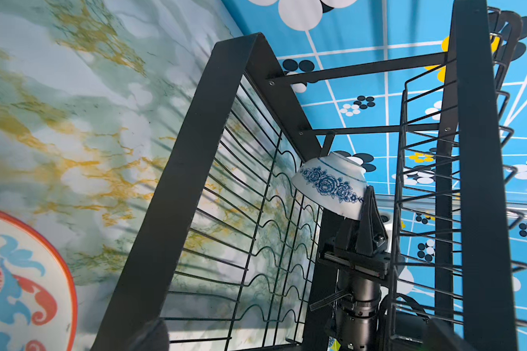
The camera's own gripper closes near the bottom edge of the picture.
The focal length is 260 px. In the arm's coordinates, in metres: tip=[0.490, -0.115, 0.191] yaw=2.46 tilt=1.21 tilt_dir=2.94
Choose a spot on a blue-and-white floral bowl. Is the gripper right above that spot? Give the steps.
Blue-and-white floral bowl: at (329, 180)
Where the gripper would land: (34, 270)
Gap right in the image ~ 0.242 m
Gap up in the image ~ 0.051 m
Image right, in the arm's axes = (cos(yaw), sin(yaw)) = (cos(2.46), sin(2.46)) = (-0.777, 0.630)
Image up, in the arm's axes = (-sin(yaw), cos(yaw)) = (-0.630, -0.777)
Move = gap right * image right + gap up * image up = 0.242 * (-0.777, 0.630) + 0.051 * (-0.630, -0.777) = (-0.220, 0.113) m
Goal = tip + move = (0.490, -0.115) + (-0.220, 0.113) = (0.270, -0.002) m
Length of the move = sqrt((-0.220)**2 + 0.113**2) = 0.247 m
Lined up (within 0.02 m)? 0.247 >= 0.02, so no
